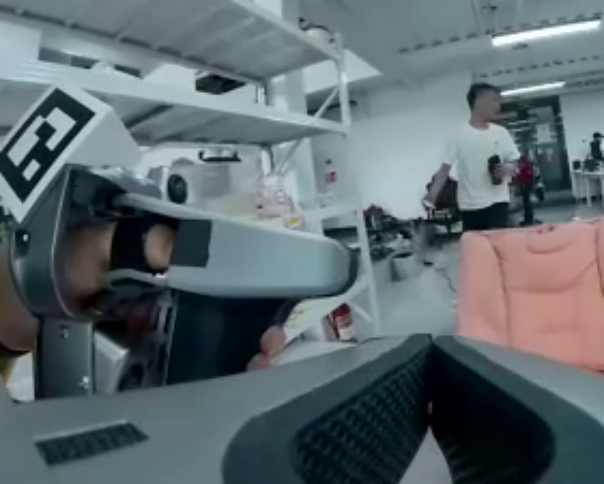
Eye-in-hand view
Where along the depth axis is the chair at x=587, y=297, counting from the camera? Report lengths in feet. From where the picture was taken, the chair at x=587, y=297 is about 2.6 feet away.
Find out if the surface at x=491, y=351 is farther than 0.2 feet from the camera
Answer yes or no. Yes
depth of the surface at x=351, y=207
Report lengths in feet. The camera sees the surface at x=351, y=207 at a depth of 5.6 feet.
